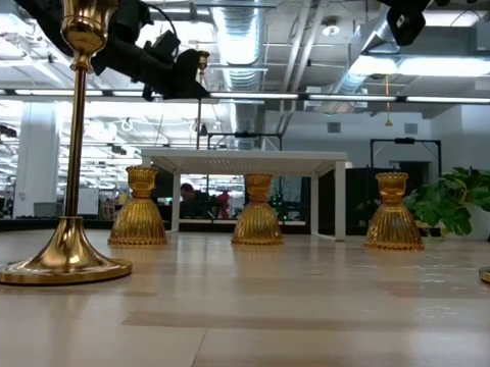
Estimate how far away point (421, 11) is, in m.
0.454
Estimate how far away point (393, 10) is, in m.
0.485
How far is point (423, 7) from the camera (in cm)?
43.2
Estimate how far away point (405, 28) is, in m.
0.480
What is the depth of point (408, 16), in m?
0.428
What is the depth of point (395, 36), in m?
0.480
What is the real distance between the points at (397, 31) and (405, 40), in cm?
2.5
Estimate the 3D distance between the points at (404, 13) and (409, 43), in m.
0.061
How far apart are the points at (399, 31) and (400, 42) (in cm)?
2.3
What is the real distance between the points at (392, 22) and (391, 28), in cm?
0.9
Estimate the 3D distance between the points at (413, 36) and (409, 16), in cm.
4.1
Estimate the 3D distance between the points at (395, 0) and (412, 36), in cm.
7.3
